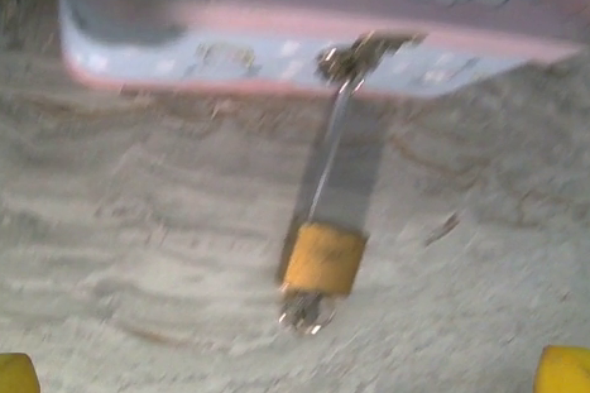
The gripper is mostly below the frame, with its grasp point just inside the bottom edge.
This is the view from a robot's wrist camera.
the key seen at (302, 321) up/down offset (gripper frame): 2.3 inches down.
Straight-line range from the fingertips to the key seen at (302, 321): 4.0 inches.
